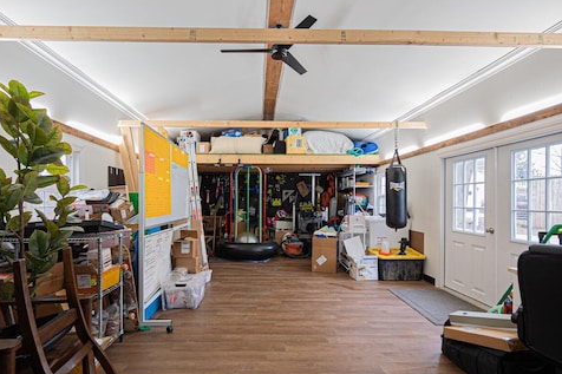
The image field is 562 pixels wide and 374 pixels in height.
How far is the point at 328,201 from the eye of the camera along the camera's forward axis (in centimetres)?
761

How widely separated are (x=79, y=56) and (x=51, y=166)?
1.72 meters

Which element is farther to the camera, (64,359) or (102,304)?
(102,304)

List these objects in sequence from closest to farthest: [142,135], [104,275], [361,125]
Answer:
[104,275], [142,135], [361,125]

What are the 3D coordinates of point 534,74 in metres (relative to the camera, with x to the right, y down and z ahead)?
(2.35, -1.04, 2.84)

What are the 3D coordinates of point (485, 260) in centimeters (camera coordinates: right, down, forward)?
(239, 88, 340)

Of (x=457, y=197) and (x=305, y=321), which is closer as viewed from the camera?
(x=305, y=321)

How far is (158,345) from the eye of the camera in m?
2.20

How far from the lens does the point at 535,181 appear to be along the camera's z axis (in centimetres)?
295

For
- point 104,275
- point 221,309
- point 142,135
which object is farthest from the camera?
point 221,309

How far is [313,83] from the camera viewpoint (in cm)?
411

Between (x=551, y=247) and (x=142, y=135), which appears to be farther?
(x=142, y=135)

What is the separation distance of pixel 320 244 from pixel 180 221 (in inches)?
99.6

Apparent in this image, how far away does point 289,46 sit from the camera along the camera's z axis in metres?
3.09

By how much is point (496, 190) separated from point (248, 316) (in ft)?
10.3

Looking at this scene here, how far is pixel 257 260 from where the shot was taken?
5686 millimetres

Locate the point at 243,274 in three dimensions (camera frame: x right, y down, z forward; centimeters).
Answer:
(-68, 154, 467)

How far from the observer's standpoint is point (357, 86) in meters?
4.03

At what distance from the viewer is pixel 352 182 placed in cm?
618

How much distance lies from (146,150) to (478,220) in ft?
13.0

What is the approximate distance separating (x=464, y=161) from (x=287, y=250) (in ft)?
12.3

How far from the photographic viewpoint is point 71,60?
288cm

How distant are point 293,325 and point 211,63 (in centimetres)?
316
